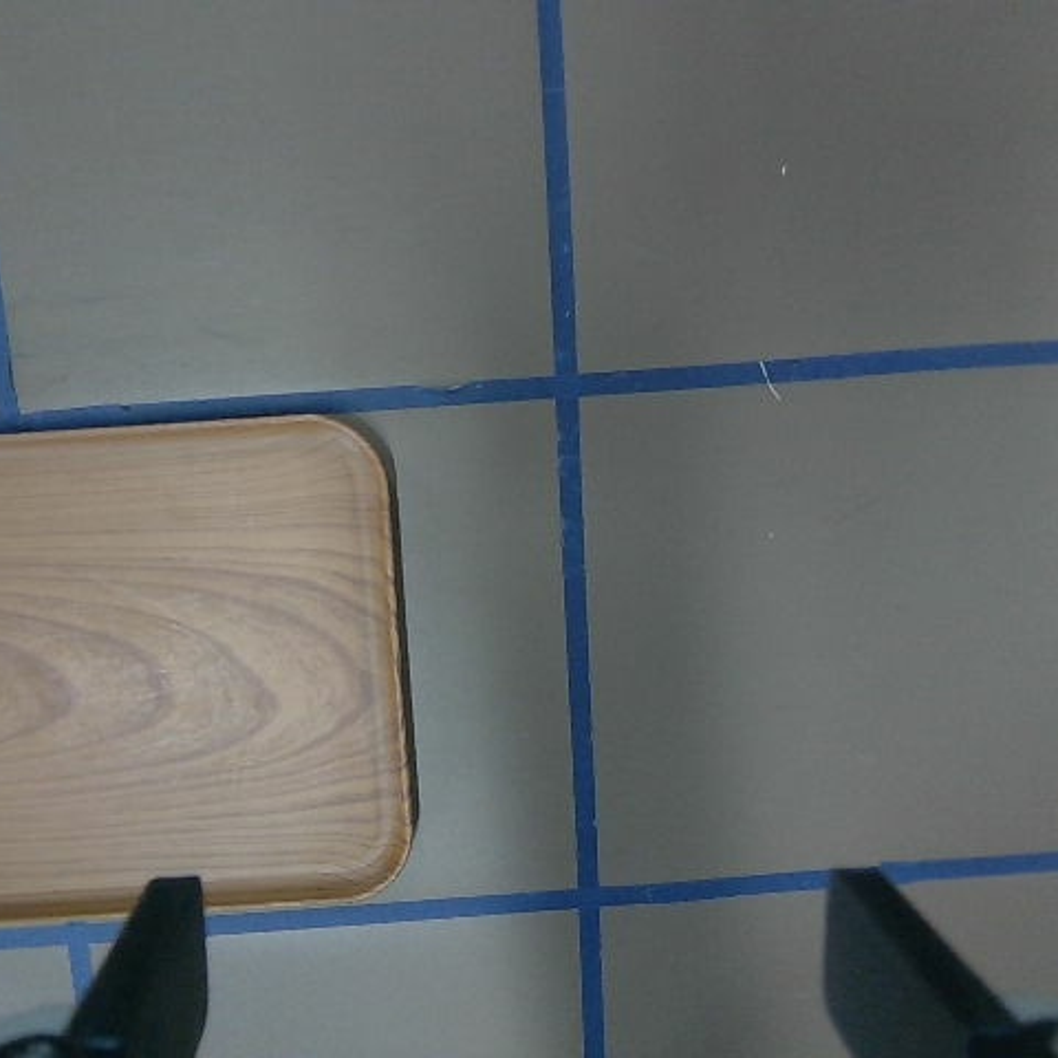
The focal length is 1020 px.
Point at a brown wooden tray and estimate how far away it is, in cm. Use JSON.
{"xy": [51, 660], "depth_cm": 46.0}
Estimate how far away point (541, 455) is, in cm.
45.1
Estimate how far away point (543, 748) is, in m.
0.47
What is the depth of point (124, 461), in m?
0.45
